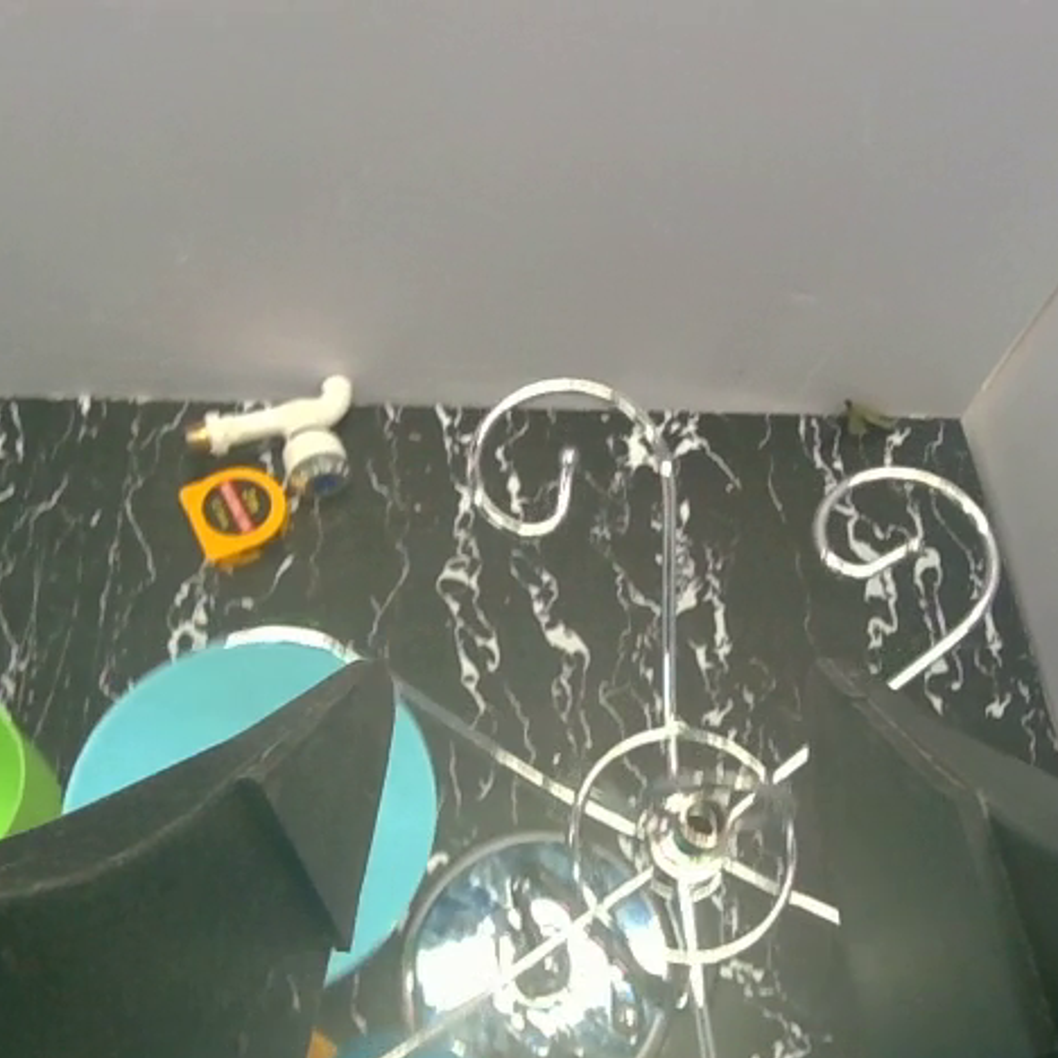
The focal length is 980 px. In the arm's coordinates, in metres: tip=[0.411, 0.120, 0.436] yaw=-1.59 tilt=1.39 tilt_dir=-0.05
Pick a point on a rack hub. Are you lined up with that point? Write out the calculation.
Rack hub: pixel (695, 826)
Spot straight below the gripper: (473, 977)
Offset right in the image ~ 0.121 m
Offset up in the image ~ 0.080 m
Image right, in the arm's axes = (cos(yaw), sin(yaw)) = (cos(-1.59), sin(-1.59)) = (-0.019, -1.000)
Image up, in the arm's axes = (-sin(yaw), cos(yaw)) = (1.000, -0.019)
Move = offset right * image right + offset up * image up = 0.121 * (-0.019, -1.000) + 0.080 * (1.000, -0.019) = (0.078, -0.123) m
Goal = tip + move = (0.411, 0.120) + (0.078, -0.123) = (0.489, -0.003) m
Distance to move = sqrt(0.078**2 + (-0.123)**2) = 0.146 m
Lined up (within 0.02 m)? 0.146 >= 0.02, so no
